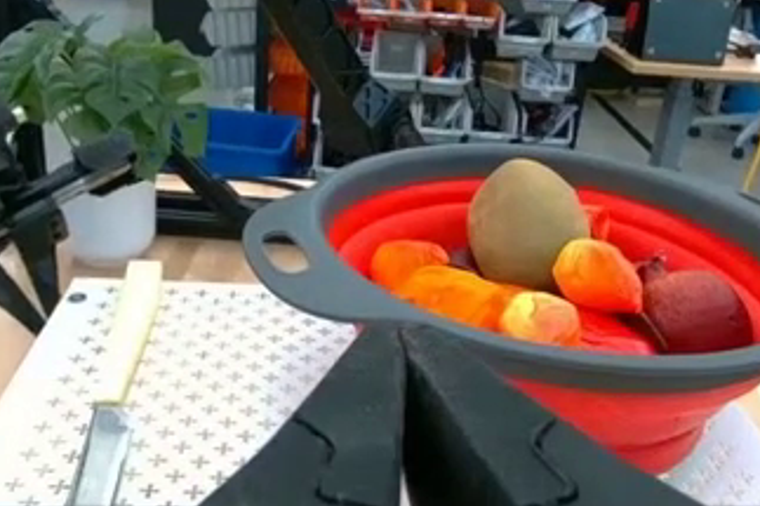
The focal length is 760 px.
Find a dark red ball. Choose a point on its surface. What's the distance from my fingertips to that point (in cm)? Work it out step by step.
Where the fingertips would meet: at (392, 352), depth ≈ 10.9 cm
Dark red ball: at (695, 304), depth ≈ 28.3 cm
Ahead = object depth - fingertip depth = 28.3 - 10.9 = 17.4 cm
Right of the fingertips ≈ 13.1 cm
Down from the fingertips ≈ 1.2 cm
Total distance = √(ahead² + right² + down²) = √(17.4² + 13.1² + 1.2²) = 21.8 cm
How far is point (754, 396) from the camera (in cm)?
57.8
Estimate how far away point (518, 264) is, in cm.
31.6
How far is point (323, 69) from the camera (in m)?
0.645
